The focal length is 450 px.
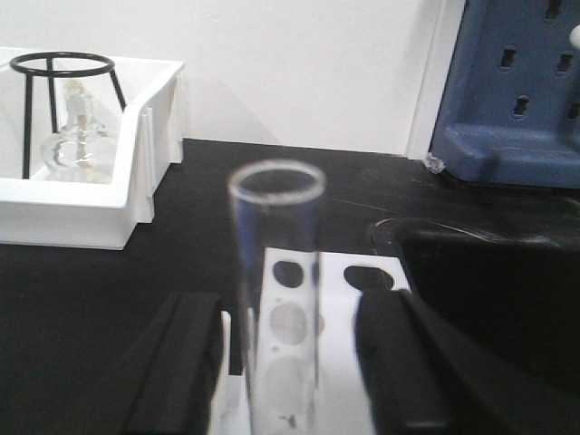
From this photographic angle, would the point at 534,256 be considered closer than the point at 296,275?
No

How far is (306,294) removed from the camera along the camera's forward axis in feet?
0.397

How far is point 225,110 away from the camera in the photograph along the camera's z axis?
593 millimetres

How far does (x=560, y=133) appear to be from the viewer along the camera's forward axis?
0.570m

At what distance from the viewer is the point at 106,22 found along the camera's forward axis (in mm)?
543

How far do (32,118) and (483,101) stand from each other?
1.606ft

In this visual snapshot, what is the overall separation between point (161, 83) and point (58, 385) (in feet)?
0.890

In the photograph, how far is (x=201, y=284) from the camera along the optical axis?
1.122 ft

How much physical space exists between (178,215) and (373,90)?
1.004 feet

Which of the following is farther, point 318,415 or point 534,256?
point 534,256

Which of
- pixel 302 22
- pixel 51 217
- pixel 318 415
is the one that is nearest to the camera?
pixel 318 415

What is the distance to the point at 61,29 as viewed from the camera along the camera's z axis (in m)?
0.547

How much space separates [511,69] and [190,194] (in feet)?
1.321

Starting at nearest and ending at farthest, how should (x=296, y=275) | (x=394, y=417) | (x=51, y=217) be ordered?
(x=394, y=417)
(x=296, y=275)
(x=51, y=217)

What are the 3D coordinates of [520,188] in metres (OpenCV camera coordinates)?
(0.271, -0.018, 0.531)

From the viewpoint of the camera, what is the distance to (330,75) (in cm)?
57.1

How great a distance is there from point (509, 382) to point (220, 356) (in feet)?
0.200

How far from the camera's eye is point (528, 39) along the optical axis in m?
0.523

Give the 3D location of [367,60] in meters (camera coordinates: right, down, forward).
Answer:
(0.098, -0.180, 0.562)

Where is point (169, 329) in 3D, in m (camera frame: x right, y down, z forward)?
(-0.025, 0.026, 0.093)

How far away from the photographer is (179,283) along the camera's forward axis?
1.119 ft

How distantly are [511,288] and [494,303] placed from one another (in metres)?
0.028

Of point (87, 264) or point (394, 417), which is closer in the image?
point (394, 417)
